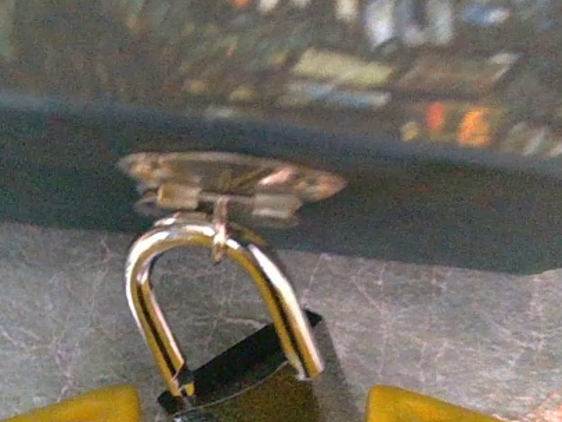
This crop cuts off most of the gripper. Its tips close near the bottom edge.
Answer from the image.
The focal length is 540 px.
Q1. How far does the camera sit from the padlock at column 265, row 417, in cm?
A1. 8.5 centimetres

